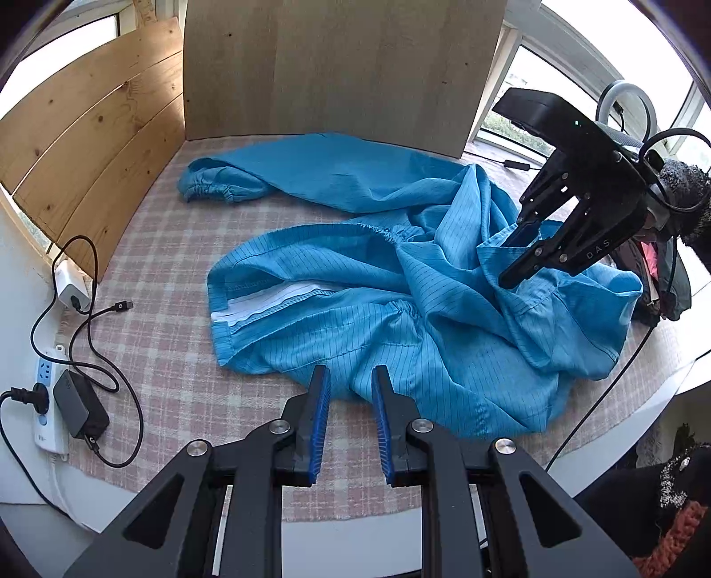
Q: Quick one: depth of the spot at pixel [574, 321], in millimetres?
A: 205 millimetres, roughly.
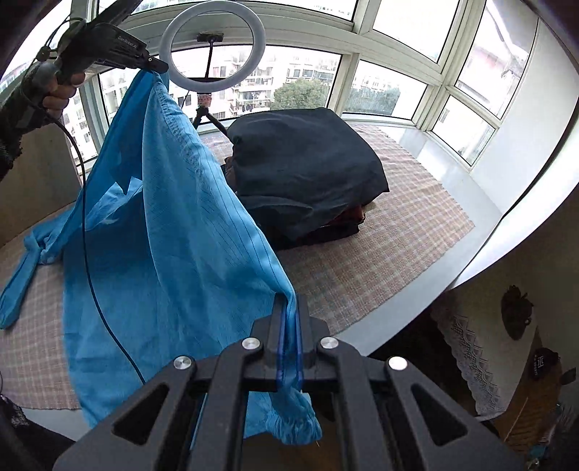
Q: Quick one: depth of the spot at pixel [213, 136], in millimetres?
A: 639 millimetres, roughly.
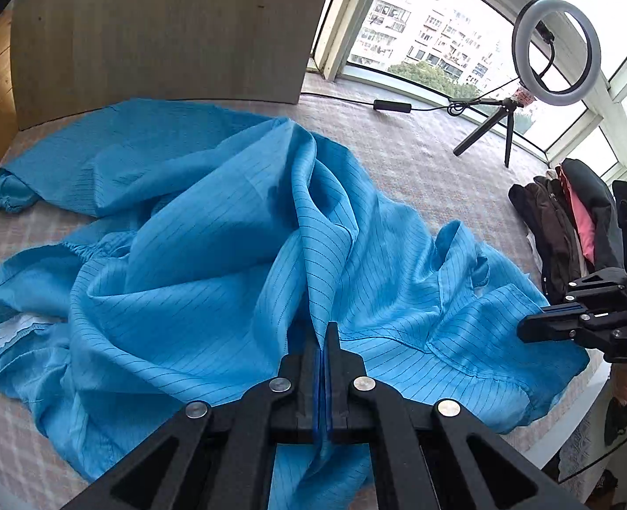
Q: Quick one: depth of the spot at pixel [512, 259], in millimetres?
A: 347 millimetres, roughly.
